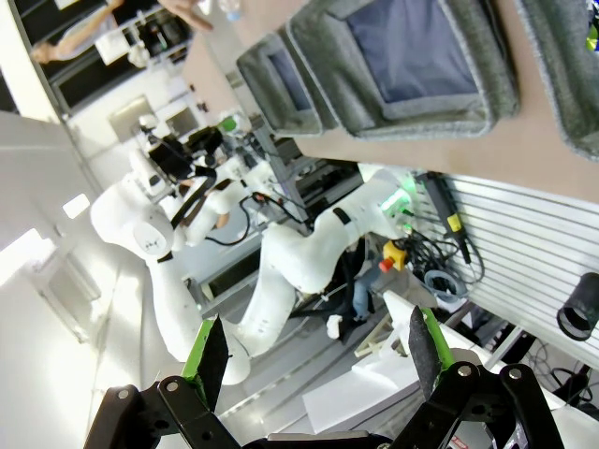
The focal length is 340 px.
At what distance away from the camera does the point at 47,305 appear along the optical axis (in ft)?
6.876

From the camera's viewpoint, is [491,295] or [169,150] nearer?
[169,150]

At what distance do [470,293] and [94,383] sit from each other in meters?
2.503

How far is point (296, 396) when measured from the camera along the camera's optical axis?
3792 mm

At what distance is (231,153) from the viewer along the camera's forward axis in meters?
2.183

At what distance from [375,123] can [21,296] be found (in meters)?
2.526

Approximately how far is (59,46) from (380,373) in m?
3.257

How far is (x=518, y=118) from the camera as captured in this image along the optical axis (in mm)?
319

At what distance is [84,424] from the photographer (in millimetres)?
1634

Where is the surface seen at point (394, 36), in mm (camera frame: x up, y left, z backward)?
(269, -132, -404)

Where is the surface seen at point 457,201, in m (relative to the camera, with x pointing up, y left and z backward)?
(0.072, -0.365, -0.729)

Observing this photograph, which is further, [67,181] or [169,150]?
[67,181]

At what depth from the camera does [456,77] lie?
36.3 centimetres

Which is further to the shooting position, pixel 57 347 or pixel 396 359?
pixel 57 347

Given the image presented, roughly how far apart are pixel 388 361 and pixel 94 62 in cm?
623.1

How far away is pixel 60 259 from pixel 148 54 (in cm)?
343.6

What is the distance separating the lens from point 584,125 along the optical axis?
0.208 metres

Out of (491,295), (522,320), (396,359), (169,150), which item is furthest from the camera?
(396,359)

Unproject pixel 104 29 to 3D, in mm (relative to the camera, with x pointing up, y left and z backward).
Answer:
(1713, 1631, -2183)

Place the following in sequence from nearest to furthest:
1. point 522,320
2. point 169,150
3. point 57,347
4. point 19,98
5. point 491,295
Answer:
point 169,150, point 522,320, point 491,295, point 57,347, point 19,98

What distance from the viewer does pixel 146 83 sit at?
5.302 m

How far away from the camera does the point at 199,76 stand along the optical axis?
1.998 metres

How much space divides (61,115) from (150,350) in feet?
14.315
